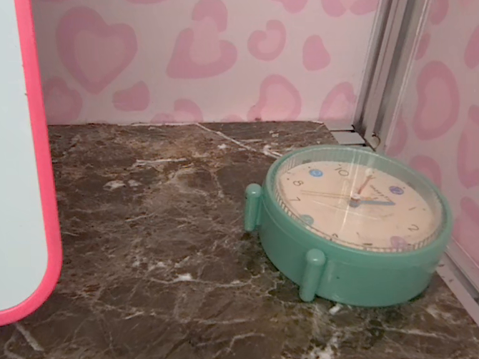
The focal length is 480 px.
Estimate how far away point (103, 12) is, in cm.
44.6
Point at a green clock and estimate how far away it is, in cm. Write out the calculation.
Position in the image: (356, 221)
Edges: (244, 214), (449, 236)
Span in pixels = √((449 − 244)² + (236 − 214)²) = 206 px
True span ≈ 13.0 cm
Distance from the camera = focal length × true span / span in pixels = 480 × 13.0 / 206 = 30.3 cm
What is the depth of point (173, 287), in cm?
29.2
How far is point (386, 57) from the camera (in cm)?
49.5
